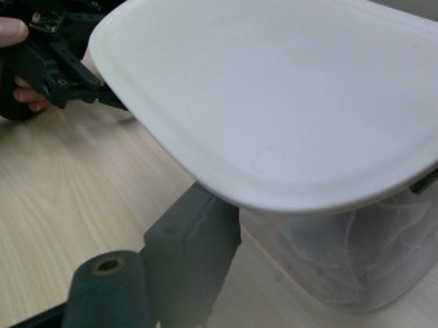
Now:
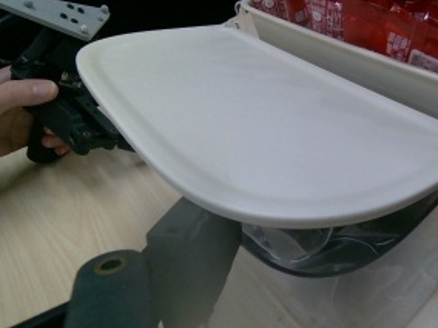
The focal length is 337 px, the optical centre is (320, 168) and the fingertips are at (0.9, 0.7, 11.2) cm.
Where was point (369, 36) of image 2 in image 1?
out of view
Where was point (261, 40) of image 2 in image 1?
out of view
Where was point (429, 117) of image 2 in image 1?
out of view
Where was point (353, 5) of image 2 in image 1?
out of view
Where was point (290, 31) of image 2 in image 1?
out of view
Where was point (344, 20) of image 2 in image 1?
out of view
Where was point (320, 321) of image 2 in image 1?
[327, 271]
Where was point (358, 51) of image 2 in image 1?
out of view
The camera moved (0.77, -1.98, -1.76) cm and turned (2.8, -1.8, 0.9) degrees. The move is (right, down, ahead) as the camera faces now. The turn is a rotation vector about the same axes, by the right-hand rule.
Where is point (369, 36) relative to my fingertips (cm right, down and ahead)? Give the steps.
Same point in image 1: out of view, so can't triangulate
Depth by eye ≈ 13.1 cm
Right of the camera = (x − centre x) × depth ÷ focal length = (369 − 320) × 13.1 ÷ 337 = 1.9 cm
Down from the camera = (y − centre y) × depth ÷ focal length = (36 − 168) × 13.1 ÷ 337 = -5.1 cm
Offset = (right, down, depth) − fingertips = (1.9, -5.1, 13.1) − (0.9, 0.7, 11.2) = (1.0, -5.8, 1.9) cm
Between the fingers? no
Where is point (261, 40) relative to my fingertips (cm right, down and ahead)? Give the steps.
Same point in image 1: out of view, so can't triangulate
Depth by eye ≈ 18.4 cm
Right of the camera = (x − centre x) × depth ÷ focal length = (261 − 320) × 18.4 ÷ 337 = -3.2 cm
Down from the camera = (y − centre y) × depth ÷ focal length = (40 − 168) × 18.4 ÷ 337 = -7.0 cm
Offset = (right, down, depth) − fingertips = (-3.2, -7.0, 18.4) − (0.9, 0.7, 11.2) = (-4.1, -7.7, 7.2) cm
Between the fingers? no
